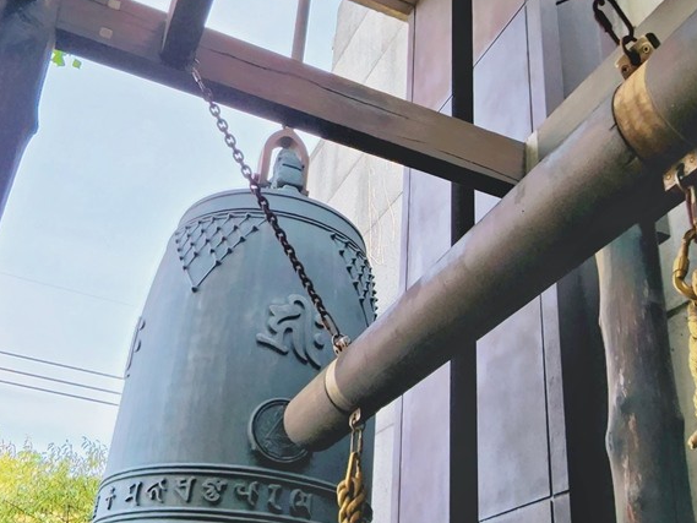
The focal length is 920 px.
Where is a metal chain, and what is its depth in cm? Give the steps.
Location: (268, 213)
Edge pixels: (189, 66), (339, 349)
Size in the image = sqrt((339 - 189)^2 + (349 - 66)^2) = 320 px
Physical size: about 82.7 cm
Distance = focal length * physical size / size in the image = 920 * 82.7 / 320 = 237.8 cm
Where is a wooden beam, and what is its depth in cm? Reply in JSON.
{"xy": [244, 77], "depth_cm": 253.0}
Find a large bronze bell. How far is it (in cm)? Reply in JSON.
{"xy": [233, 396], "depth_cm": 265.8}
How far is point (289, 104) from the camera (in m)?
2.556
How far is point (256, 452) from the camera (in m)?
2.592
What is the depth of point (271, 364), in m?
2.745
